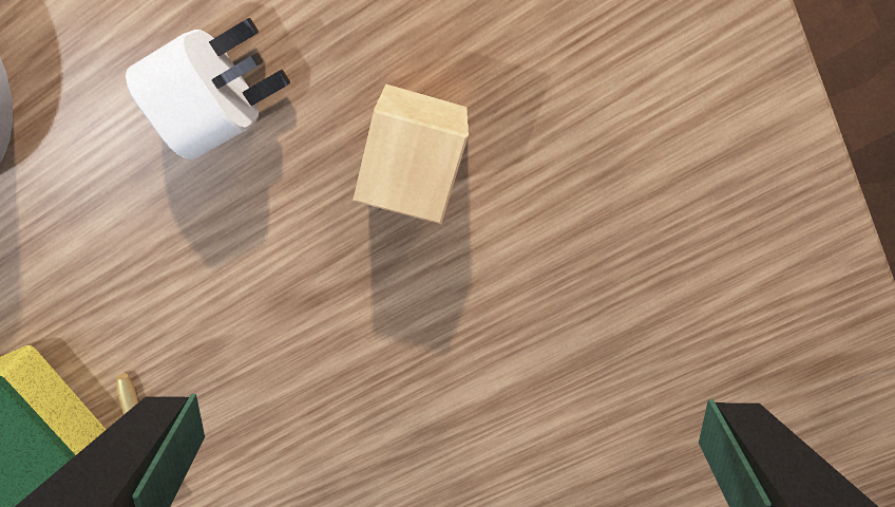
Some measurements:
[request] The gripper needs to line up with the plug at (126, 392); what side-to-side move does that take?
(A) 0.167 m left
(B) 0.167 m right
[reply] A
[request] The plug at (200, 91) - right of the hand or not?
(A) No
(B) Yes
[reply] A
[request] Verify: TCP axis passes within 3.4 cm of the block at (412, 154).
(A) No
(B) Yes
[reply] B
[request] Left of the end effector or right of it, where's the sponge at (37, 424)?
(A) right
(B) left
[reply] B
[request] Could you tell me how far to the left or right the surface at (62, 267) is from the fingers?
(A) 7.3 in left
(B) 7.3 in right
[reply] A
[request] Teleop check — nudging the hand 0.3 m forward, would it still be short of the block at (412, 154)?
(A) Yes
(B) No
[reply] B
